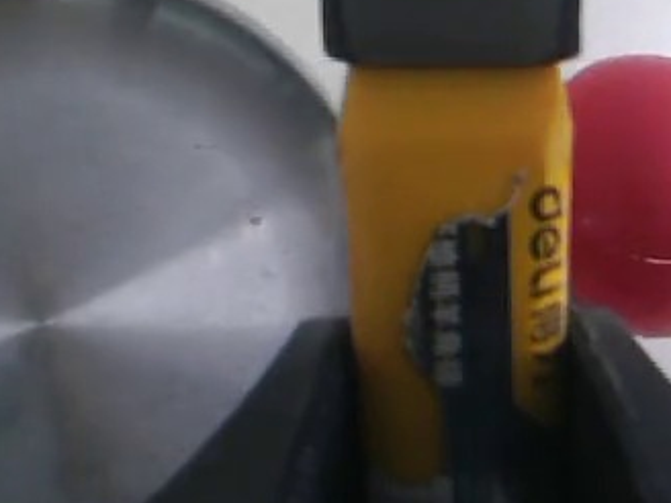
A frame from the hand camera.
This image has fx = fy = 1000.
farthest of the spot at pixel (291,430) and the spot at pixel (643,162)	spot at pixel (643,162)
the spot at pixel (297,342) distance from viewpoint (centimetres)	11.1
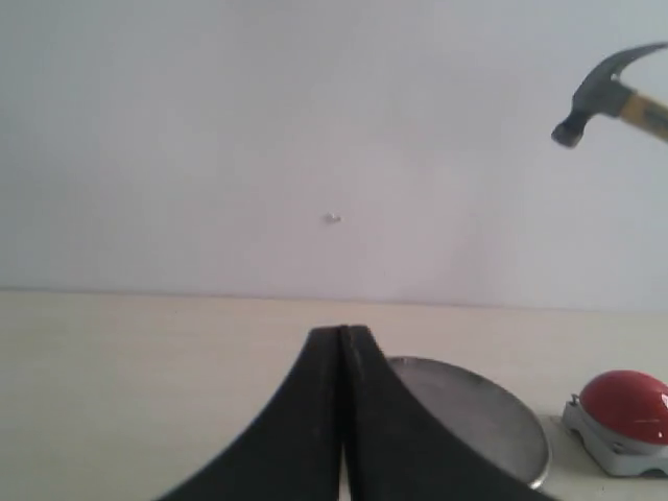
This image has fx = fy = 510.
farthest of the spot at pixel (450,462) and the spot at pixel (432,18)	spot at pixel (432,18)
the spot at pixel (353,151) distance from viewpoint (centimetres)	67.2
